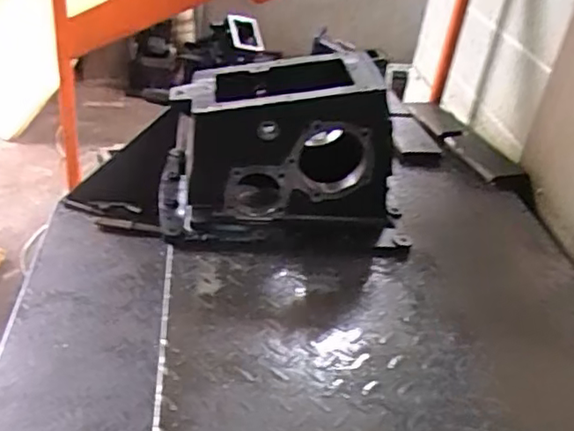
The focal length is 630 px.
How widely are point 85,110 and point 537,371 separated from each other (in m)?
2.264

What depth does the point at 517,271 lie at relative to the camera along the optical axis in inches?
36.89

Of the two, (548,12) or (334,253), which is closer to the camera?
(334,253)

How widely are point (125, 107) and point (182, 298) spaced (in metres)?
1.896

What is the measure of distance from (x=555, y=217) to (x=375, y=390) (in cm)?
53.6

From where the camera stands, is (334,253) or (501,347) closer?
(501,347)

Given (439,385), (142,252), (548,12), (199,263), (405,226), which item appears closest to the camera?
(439,385)

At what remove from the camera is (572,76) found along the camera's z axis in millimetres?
1076

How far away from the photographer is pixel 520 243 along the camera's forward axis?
101.1 centimetres

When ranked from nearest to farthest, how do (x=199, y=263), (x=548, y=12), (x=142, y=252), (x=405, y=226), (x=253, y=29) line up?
1. (x=199, y=263)
2. (x=405, y=226)
3. (x=548, y=12)
4. (x=142, y=252)
5. (x=253, y=29)

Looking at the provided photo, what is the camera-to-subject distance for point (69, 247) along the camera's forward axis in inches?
51.71

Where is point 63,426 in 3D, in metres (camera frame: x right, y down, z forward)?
(-0.348, 0.328, 0.952)

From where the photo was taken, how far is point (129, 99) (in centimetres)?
256.2

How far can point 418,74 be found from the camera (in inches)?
67.27

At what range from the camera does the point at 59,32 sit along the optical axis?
49.83 inches

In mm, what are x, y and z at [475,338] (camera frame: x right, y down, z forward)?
(240, 156, 797)

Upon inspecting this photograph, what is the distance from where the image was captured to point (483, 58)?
143.0 centimetres

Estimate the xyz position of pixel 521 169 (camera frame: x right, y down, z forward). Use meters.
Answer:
(0.428, -0.083, 1.162)

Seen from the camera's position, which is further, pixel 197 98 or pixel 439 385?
pixel 197 98

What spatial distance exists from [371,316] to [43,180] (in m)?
1.679

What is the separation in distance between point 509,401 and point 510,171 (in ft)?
1.858

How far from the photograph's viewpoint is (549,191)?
43.21 inches

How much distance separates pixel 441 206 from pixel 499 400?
409 millimetres
